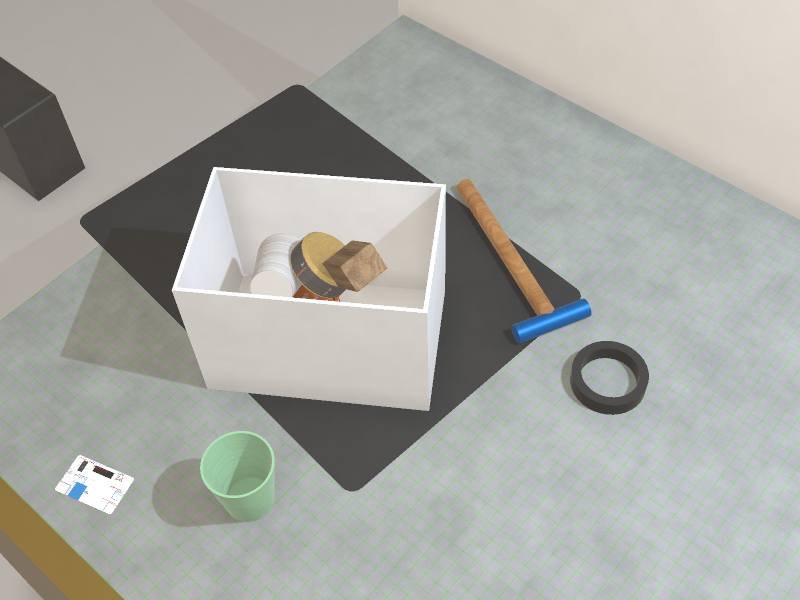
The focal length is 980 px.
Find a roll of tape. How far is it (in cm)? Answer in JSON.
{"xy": [616, 354], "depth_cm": 132.1}
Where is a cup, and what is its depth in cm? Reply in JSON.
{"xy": [240, 474], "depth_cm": 123.2}
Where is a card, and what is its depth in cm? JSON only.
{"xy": [94, 484], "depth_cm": 124.5}
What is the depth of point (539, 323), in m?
1.339
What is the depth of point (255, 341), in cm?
121.3
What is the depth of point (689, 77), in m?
1.436
